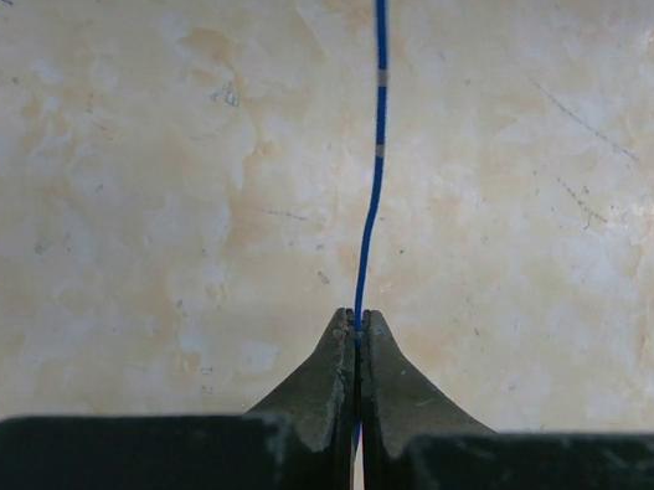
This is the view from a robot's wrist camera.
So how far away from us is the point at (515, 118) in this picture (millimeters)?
About 256 millimeters
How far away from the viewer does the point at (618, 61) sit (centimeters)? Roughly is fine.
About 27 centimeters
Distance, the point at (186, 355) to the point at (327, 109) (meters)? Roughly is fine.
About 0.12 meters
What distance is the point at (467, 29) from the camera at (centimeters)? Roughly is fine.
About 26 centimeters
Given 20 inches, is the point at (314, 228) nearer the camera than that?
Yes
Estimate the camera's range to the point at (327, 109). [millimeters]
About 240 millimeters
